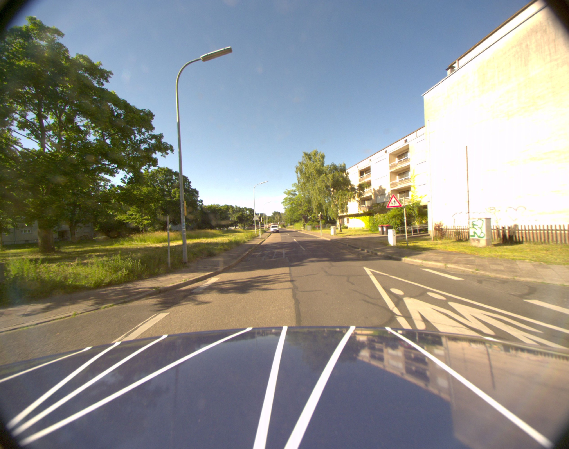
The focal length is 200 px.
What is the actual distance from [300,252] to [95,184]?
12.0 m

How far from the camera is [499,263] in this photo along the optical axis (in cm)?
680

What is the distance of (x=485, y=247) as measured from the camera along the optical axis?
29.9ft

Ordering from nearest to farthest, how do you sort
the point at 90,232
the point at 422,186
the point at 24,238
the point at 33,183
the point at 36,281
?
the point at 36,281, the point at 33,183, the point at 422,186, the point at 24,238, the point at 90,232

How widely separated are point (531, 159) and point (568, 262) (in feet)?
25.6

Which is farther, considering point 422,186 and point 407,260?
point 422,186

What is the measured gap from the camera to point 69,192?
9606 millimetres

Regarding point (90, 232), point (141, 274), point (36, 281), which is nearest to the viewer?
point (36, 281)

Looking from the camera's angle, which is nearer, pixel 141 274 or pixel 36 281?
pixel 36 281

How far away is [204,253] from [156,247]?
270 inches

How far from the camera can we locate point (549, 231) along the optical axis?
28.4 ft

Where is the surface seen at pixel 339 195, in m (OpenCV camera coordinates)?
(7.23, -4.14, 26.70)

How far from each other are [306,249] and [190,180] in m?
45.7

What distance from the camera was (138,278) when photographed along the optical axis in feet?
21.2

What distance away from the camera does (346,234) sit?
24159 millimetres

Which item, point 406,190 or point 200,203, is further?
point 200,203

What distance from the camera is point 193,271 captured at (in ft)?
25.9

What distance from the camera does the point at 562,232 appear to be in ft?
27.1

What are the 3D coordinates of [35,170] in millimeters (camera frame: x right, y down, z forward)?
(-11511, -2567, 9177)

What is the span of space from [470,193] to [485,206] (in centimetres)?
128

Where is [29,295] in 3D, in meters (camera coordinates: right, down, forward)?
(-6.14, 1.65, 4.79)

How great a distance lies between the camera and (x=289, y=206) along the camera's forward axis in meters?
60.9

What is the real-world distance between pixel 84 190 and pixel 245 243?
12.0 metres
